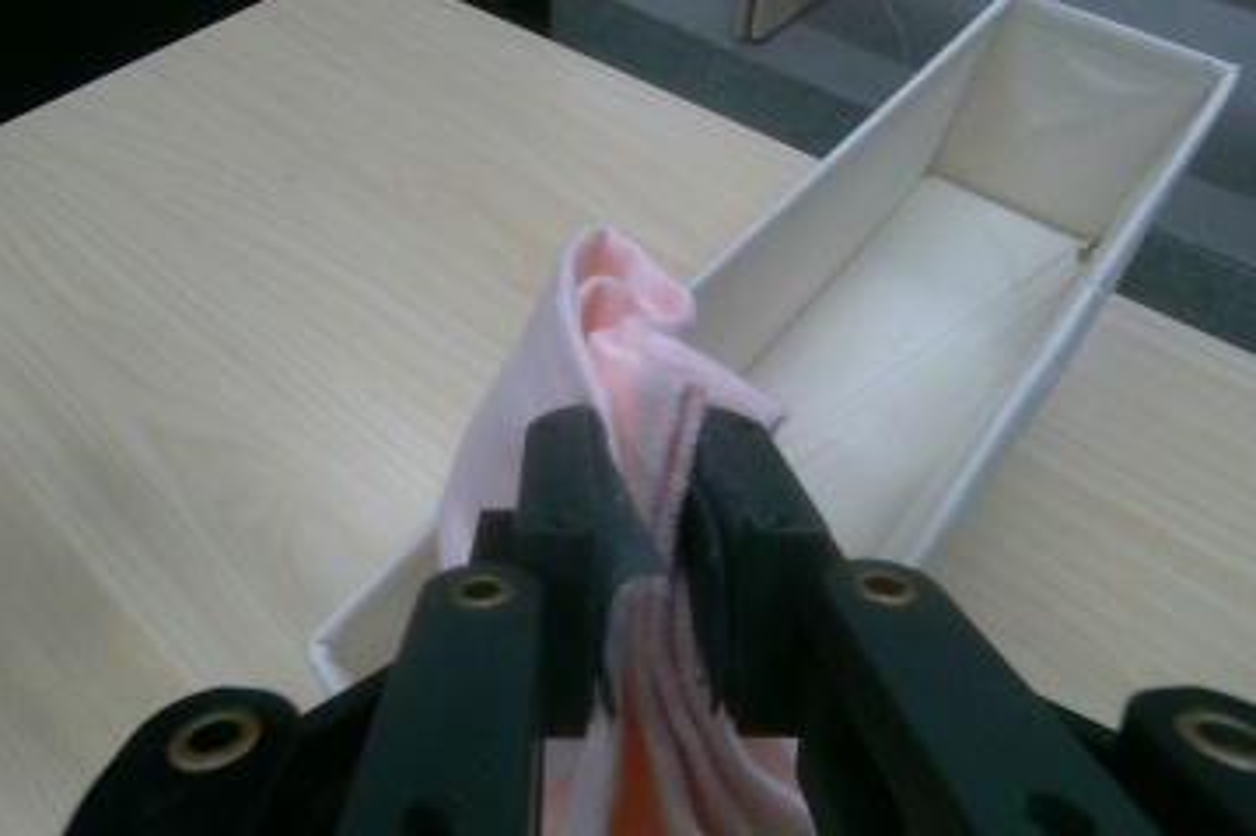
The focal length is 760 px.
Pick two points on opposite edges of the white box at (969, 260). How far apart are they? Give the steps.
Real span ≈ 10.4 cm
Endpoints: (828, 162), (1080, 337)
Apparent span = sqrt((1080 - 828)^2 + (337 - 162)^2) = 307 px
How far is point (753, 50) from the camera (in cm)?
157.5
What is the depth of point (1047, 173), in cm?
35.8
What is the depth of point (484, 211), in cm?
41.5
